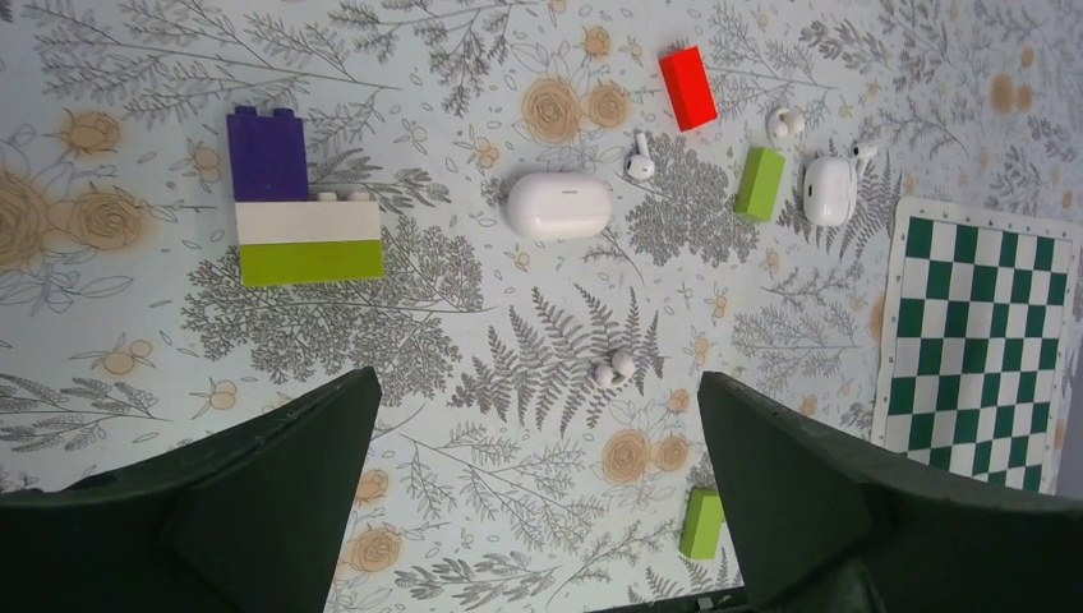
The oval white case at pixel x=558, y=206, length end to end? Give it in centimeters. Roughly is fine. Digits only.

7

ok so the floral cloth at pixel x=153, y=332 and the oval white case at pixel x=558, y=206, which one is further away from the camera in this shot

oval white case

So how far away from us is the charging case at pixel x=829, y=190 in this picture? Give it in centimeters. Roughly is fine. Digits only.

42

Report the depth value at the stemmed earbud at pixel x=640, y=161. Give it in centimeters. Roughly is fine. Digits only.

36

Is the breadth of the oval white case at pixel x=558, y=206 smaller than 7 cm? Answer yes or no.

yes

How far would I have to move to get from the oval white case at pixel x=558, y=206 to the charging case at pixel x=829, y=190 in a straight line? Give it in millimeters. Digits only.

232

